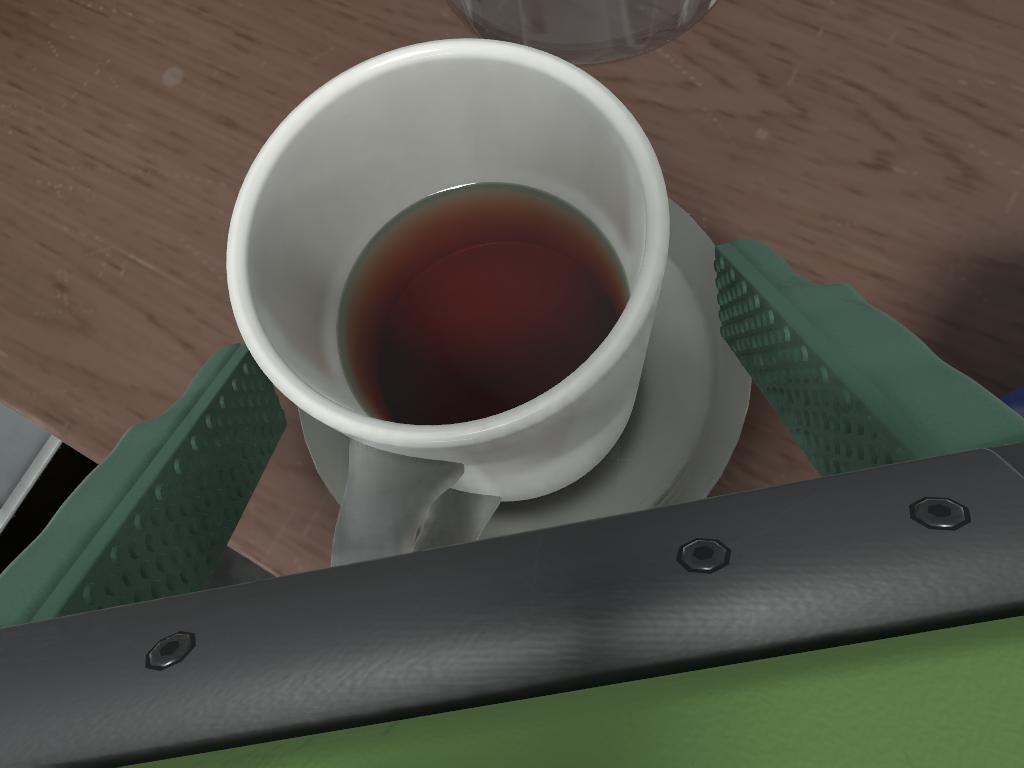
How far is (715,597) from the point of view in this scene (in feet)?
0.207

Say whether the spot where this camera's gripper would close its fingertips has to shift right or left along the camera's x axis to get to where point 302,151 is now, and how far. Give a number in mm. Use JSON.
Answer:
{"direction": "left", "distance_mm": 36}

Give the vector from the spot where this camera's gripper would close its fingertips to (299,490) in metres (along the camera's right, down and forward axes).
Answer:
(-0.059, 0.043, 0.043)

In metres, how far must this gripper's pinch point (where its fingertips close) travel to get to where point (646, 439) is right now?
0.061

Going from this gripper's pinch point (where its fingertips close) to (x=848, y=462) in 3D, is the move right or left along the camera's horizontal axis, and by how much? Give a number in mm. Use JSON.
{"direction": "right", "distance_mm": 56}

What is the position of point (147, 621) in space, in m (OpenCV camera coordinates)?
(-0.037, 0.024, 0.076)

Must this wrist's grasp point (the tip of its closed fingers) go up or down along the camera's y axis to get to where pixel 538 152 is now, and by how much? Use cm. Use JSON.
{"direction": "up", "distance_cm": 4.1}

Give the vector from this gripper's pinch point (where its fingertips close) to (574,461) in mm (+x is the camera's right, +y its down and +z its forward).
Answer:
(20, 29, -7)

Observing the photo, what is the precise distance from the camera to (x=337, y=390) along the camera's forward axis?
162 millimetres

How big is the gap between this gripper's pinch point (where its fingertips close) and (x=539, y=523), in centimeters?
6.0

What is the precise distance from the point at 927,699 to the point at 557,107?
0.412ft

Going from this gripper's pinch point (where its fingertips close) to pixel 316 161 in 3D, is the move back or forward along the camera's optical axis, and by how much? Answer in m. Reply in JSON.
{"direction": "back", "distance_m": 0.032}

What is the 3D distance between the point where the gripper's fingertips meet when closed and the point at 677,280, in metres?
0.074

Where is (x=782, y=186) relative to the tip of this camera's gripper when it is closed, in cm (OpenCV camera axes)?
(8.9, -5.0, 5.0)

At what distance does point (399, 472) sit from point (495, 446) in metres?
0.019

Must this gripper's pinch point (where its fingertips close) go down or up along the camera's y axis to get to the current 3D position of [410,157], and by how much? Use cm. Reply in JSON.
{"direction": "up", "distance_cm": 4.0}

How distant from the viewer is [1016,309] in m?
0.216

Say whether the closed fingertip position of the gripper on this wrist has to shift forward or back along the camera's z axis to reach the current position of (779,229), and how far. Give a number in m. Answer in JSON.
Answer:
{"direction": "forward", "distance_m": 0.046}

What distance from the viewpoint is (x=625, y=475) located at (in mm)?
216

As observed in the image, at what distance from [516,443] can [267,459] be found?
74 mm
